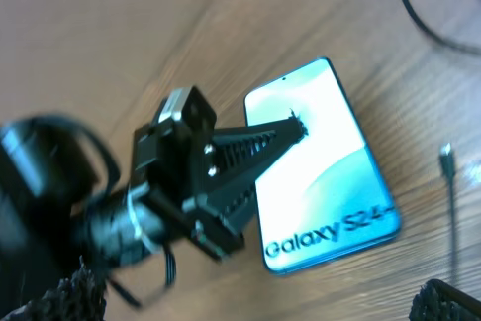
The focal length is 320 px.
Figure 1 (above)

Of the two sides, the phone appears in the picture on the right.
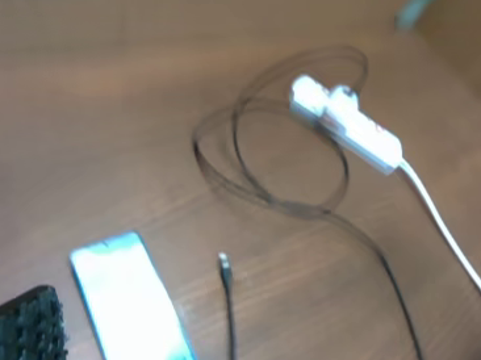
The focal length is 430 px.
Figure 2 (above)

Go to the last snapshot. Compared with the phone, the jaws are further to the right in the image.
